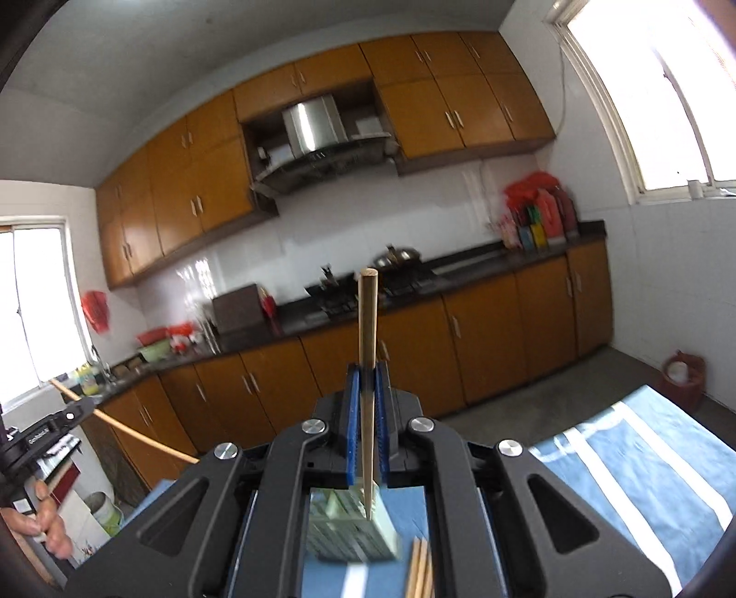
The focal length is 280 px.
Relative to the camera, the green slotted utensil holder at (350, 529) sits at a depth of twenty-six centimetres.
From the lens, the point at (135, 294) is about two hundred four centimetres away.
Relative to the camera, the point at (204, 383) sits at a depth of one hundred fifty-two centimetres.
The point at (374, 208) lies at a distance from the green slotted utensil holder at (350, 529) of about one hundred eighty-seven centimetres.
The z-distance from the camera to the point at (484, 413) is one hundred forty-four centimetres.
Between the point at (374, 208) and the point at (560, 247), the one that lies farther from the camera is the point at (374, 208).
